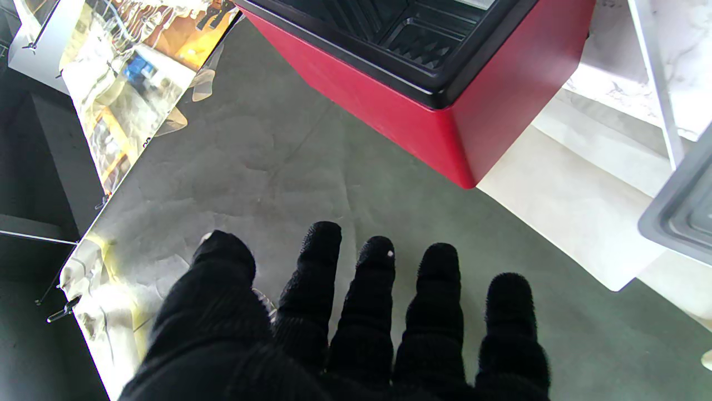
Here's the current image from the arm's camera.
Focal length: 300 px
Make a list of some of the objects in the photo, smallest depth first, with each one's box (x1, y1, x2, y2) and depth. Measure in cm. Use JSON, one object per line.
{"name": "gray plastic tray", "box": [639, 125, 712, 265], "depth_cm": 19.4}
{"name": "red box", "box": [244, 0, 595, 189], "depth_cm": 24.8}

